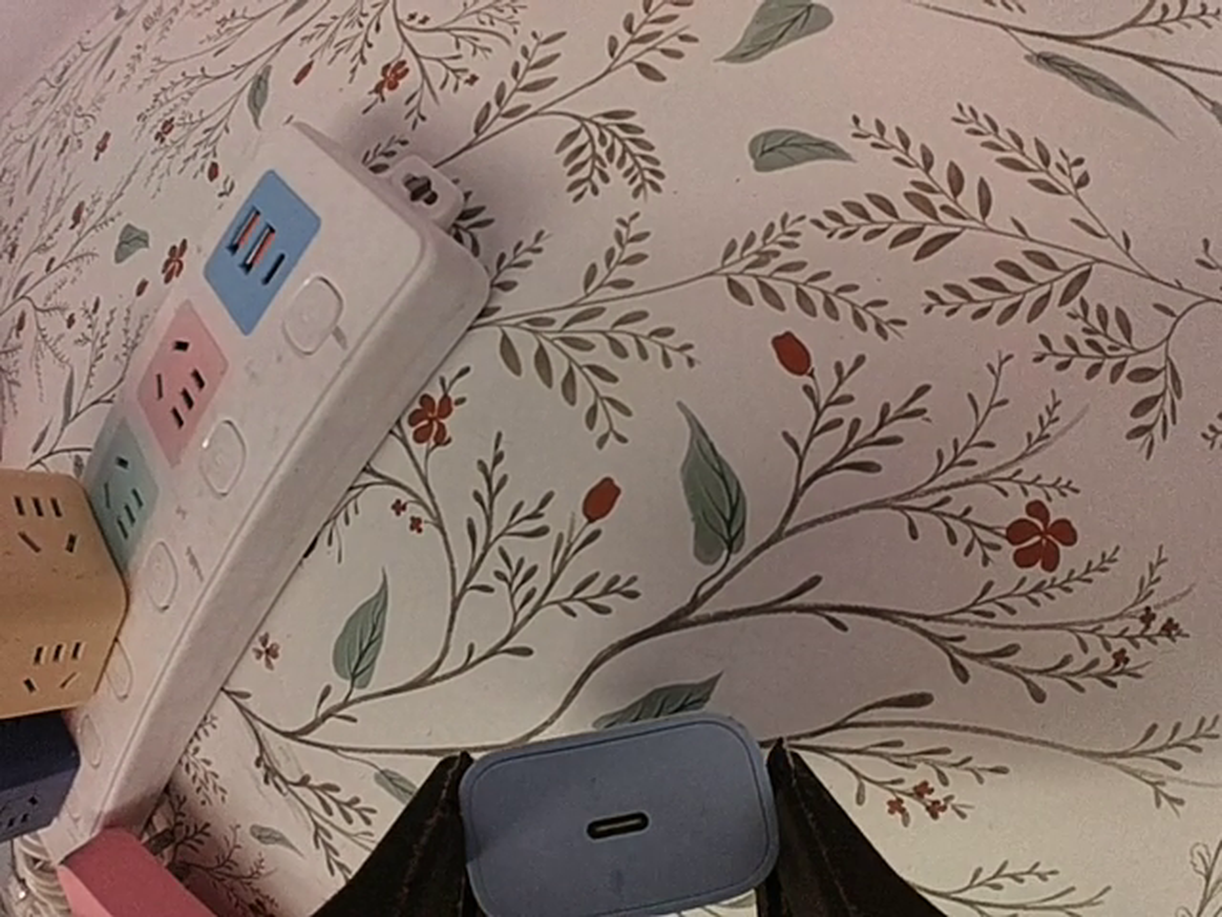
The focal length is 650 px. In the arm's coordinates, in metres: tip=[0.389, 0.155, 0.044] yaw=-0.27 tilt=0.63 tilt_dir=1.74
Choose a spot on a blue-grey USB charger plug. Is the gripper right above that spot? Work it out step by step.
Blue-grey USB charger plug: at (621, 820)
Spot straight below the gripper: (622, 786)
Gap right in the image ≈ 0.006 m
Gap up in the image ≈ 0.003 m
Image right, in the arm's axes = (cos(yaw), sin(yaw)) = (cos(-0.27), sin(-0.27)) = (0.964, -0.267)
Image up, in the arm's axes = (-sin(yaw), cos(yaw)) = (0.267, 0.964)
Move = gap right × image right + gap up × image up = 0.006 × (0.964, -0.267) + 0.003 × (0.267, 0.964) = (0.007, 0.001) m
Goal = tip + move = (0.389, 0.155) + (0.007, 0.001) = (0.396, 0.156) m
Length of the move = √(0.007² + 0.001²) = 0.007 m
Lined up (within 0.02 m)? 0.007 < 0.02, so yes
